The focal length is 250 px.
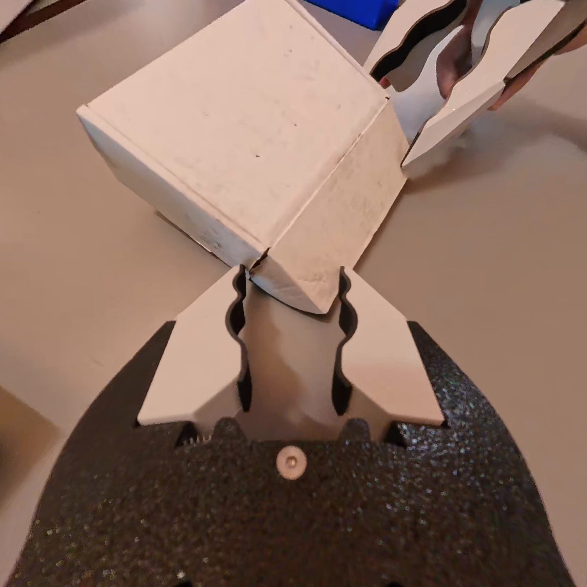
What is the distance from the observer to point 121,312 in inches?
6.22

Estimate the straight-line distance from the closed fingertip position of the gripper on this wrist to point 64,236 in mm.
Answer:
164

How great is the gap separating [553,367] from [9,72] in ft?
1.66

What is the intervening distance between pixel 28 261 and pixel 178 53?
0.526 feet

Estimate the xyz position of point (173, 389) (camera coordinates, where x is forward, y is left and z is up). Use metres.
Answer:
(0.068, 0.033, -0.027)

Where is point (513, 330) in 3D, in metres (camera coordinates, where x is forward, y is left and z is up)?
(0.173, -0.155, -0.026)

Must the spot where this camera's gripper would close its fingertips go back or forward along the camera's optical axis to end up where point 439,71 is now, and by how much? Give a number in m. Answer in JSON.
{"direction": "forward", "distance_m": 0.048}

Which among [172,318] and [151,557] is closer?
[151,557]

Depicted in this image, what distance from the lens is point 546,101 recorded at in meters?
0.27

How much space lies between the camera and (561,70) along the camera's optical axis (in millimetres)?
292

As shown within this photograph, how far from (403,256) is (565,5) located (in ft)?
0.50

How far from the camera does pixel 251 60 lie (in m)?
0.14

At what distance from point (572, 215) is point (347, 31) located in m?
0.31

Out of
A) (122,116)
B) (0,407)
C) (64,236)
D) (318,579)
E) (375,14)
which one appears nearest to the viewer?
(318,579)

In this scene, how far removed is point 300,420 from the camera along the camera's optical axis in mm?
144

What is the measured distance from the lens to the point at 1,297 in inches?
6.10

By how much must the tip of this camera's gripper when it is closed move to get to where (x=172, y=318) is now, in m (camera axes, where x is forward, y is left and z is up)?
(0.006, 0.078, -0.031)

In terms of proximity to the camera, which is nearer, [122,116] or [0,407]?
[122,116]

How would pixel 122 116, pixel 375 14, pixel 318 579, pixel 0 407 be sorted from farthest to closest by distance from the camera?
pixel 375 14 → pixel 0 407 → pixel 122 116 → pixel 318 579

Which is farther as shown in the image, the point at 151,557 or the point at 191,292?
the point at 191,292

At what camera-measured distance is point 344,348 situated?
81 mm

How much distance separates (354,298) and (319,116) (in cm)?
11.7

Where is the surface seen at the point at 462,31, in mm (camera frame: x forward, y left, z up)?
(184, -127, 196)

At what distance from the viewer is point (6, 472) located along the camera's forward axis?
12.5cm

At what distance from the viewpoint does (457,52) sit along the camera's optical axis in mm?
190

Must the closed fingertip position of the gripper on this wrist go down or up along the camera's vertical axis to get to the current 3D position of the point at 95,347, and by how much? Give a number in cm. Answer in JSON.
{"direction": "down", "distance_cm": 4.7}

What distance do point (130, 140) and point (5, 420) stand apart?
0.16 meters
